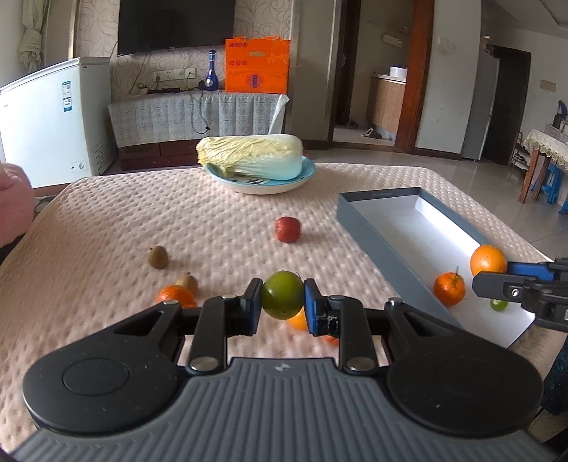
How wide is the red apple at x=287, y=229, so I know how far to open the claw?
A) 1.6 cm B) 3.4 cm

B)

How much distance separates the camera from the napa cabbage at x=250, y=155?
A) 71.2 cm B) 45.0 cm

B)

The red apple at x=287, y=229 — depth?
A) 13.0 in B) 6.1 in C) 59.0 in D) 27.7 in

A)

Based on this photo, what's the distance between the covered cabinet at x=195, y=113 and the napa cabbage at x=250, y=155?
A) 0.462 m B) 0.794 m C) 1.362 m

C)

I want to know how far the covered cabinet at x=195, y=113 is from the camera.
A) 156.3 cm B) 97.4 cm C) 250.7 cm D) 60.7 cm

A)

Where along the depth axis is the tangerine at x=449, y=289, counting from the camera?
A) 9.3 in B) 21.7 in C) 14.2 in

A)

